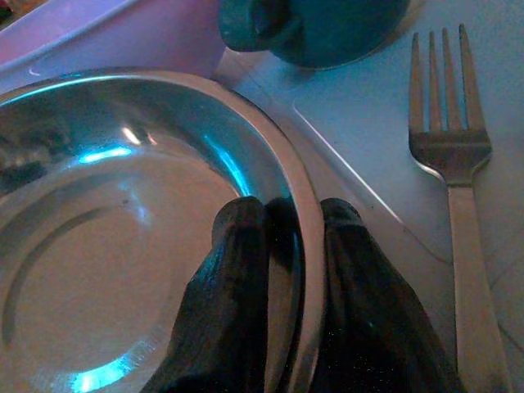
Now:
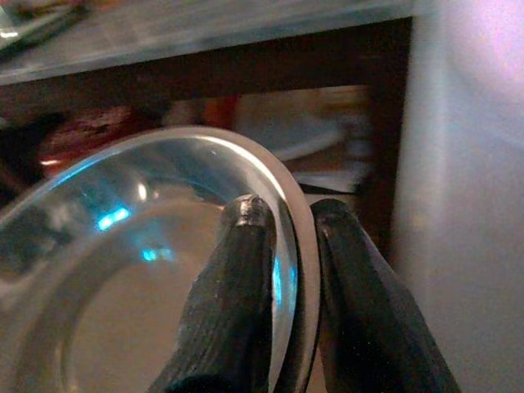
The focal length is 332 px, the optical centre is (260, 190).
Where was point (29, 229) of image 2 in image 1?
out of view
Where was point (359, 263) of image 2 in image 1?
on the gripper
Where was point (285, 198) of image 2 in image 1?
moved
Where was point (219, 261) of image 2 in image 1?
on the gripper
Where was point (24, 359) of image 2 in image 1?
out of view
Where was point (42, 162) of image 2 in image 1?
out of view
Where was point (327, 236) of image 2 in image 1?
on the gripper
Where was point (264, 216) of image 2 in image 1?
on the gripper
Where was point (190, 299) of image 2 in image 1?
on the gripper
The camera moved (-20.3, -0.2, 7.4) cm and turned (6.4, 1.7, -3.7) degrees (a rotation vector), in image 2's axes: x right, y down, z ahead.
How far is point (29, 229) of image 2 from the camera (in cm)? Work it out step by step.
In image 1: out of view, so can't triangulate
Depth by eye ≈ 16.9 cm
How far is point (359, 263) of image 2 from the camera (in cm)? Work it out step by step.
In image 1: it moves with the camera, so can't triangulate
Depth by eye ≈ 6.8 cm
